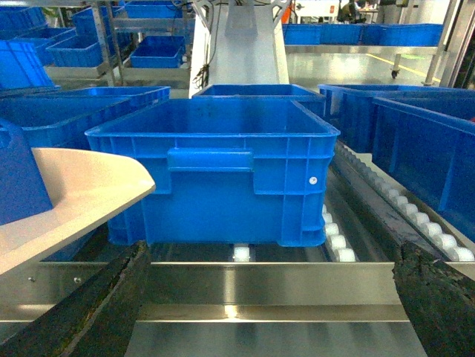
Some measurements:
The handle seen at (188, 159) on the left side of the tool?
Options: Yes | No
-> Yes
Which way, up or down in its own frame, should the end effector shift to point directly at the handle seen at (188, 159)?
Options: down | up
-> down
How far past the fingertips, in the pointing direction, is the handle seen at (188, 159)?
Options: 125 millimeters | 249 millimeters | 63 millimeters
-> 249 millimeters
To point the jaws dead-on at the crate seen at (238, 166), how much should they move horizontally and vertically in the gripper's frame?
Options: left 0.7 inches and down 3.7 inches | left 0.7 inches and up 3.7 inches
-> left 0.7 inches and down 3.7 inches
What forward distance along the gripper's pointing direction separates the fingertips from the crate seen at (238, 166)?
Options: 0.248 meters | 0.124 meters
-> 0.248 meters
